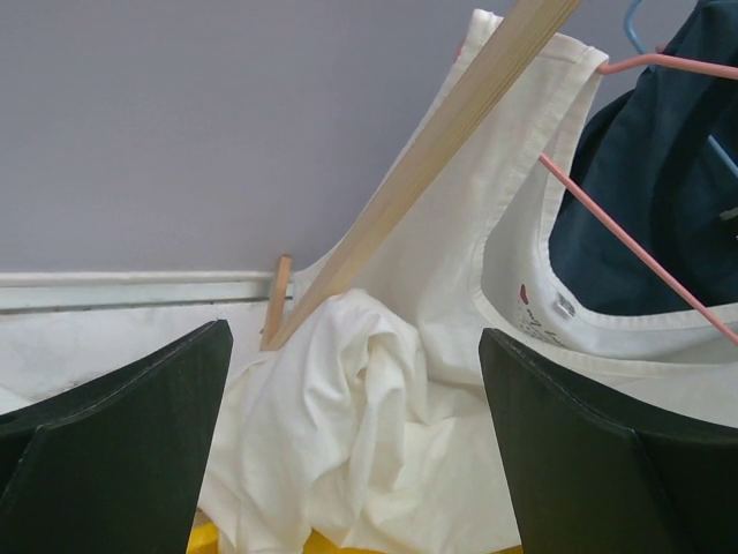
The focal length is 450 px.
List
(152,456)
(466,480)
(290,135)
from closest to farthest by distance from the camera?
(152,456), (466,480), (290,135)

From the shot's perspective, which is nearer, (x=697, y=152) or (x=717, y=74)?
(x=717, y=74)

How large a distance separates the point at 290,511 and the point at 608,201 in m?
0.289

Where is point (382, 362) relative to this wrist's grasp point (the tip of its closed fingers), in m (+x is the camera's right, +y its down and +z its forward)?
(0.013, 0.031, 0.131)

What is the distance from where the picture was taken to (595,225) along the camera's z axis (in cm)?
30.7

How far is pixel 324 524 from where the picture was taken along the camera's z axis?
31.5cm

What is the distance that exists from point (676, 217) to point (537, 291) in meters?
0.102

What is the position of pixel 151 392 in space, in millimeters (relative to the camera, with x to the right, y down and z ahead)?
(-48, 24, 98)

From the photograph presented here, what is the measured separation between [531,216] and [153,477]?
249 mm

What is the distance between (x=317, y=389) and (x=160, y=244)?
0.782ft

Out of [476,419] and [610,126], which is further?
[476,419]

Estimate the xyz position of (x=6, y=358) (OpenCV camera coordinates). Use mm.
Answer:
(-281, 58, 343)

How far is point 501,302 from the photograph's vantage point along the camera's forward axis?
317mm

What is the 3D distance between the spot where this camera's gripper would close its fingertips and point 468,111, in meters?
0.124

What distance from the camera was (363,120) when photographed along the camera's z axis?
0.371m

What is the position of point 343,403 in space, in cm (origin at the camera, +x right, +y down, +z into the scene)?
(-1.8, 7.5, 28.1)

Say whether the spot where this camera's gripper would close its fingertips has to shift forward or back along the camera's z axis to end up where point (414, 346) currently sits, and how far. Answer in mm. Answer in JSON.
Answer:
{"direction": "forward", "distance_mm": 142}

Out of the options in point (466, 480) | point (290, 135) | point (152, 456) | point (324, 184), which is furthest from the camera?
point (324, 184)

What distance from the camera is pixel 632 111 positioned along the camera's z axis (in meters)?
0.272

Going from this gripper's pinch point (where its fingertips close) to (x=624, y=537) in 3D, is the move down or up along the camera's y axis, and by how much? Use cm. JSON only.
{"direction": "down", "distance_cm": 1.9}

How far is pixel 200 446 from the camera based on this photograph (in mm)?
124

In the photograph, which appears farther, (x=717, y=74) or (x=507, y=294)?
(x=507, y=294)

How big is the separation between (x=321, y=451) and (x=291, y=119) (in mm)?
244

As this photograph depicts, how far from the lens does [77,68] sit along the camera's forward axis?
0.262 meters

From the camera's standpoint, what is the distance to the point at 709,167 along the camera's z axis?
0.906 feet

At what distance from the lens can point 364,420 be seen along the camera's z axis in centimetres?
28.6

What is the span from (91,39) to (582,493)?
1.029 ft
